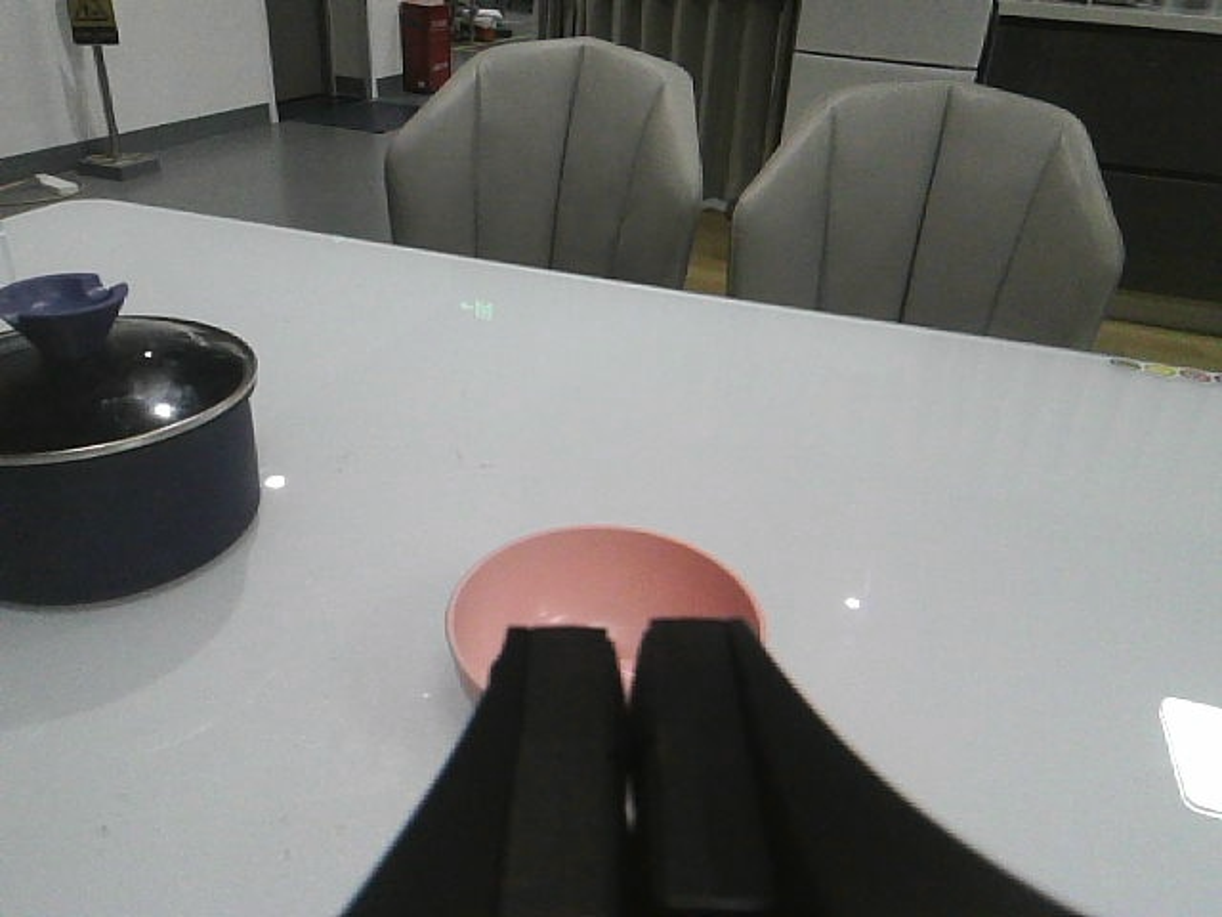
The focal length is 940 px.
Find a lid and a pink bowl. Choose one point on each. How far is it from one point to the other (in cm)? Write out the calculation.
Lid: at (86, 392), depth: about 47.3 cm
Pink bowl: at (608, 577), depth: about 46.3 cm
Offset in the image plane: about 27.5 cm
Depth offset = 47.3 - 46.3 = 1.0 cm
Distance = sqrt(offset in the image plane^2 + depth offset^2) = sqrt(27.5^2 + 1.0^2) = 27.5 cm
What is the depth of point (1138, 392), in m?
0.78
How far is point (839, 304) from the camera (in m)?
1.32
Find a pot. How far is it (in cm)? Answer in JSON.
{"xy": [128, 463], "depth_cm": 44.4}
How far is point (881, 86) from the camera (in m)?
1.27
